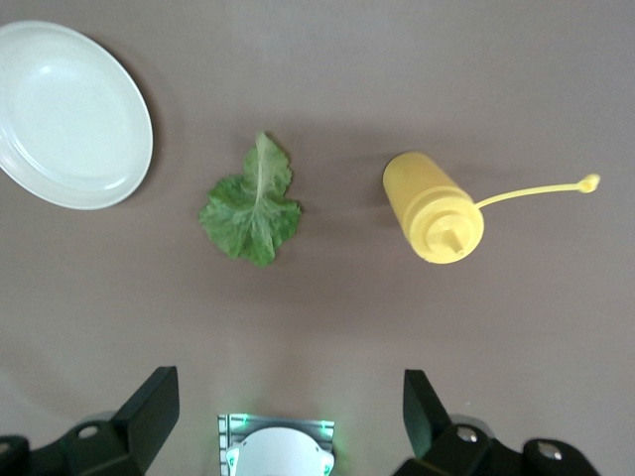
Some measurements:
Prompt: Distance and direction, both horizontal and vertical, from the gripper's aim to the lettuce leaf @ [248, 217]?
(1) left 7 centimetres, up 5 centimetres (2) left 7 centimetres, down 5 centimetres (3) right 7 centimetres, down 5 centimetres (4) right 7 centimetres, up 5 centimetres
Response: 1

Prompt: Please say if the yellow squeeze bottle @ [440, 217] is on the left or right of the tool.
(1) right (2) left
Response: 1

Prompt: Would the gripper still be short of the yellow squeeze bottle @ [440, 217] after advancing 10 centimetres in the direction it points?
(1) Yes (2) No
Response: 1

Prompt: Along the gripper's forward direction, how far do the fingertips have left to the cream-white plate @ [75, 126]?
(1) 52 centimetres (2) 91 centimetres (3) 30 centimetres
Response: 3

Prompt: How far ahead, along the approach direction, is the lettuce leaf @ [248, 217] from the gripper fingers?
(1) 221 centimetres (2) 61 centimetres (3) 116 centimetres (4) 32 centimetres
Response: 4

Prompt: Which direction, left or right, aligns the end effector with the cream-white plate @ [75, 126]?
(1) left (2) right
Response: 1

